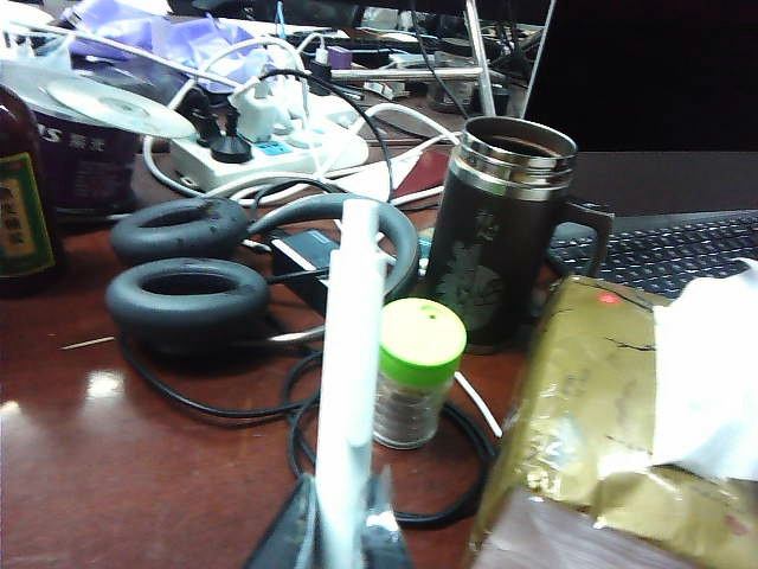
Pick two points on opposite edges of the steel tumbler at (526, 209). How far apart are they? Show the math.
Actual span ≈ 16.3 cm
Edge pixels: (494, 349), (546, 125)
Span in pixels = sqrt((546 - 494)^2 + (349 - 125)^2) = 230 px
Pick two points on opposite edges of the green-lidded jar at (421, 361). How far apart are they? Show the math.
Actual span ≈ 8.9 cm
Edge pixels: (414, 448), (426, 300)
Span in pixels = sqrt((426 - 414)^2 + (448 - 300)^2) = 148 px
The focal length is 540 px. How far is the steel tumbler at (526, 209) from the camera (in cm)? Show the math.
Depth = focal length * actual span / span in pixels = 540 * 16.3 / 230 = 38.3 cm
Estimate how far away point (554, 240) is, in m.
0.52
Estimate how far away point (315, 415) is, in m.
0.33
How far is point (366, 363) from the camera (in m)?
0.10
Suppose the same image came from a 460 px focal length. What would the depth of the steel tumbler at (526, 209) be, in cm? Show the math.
Depth = focal length * actual span / span in pixels = 460 * 16.3 / 230 = 32.6 cm
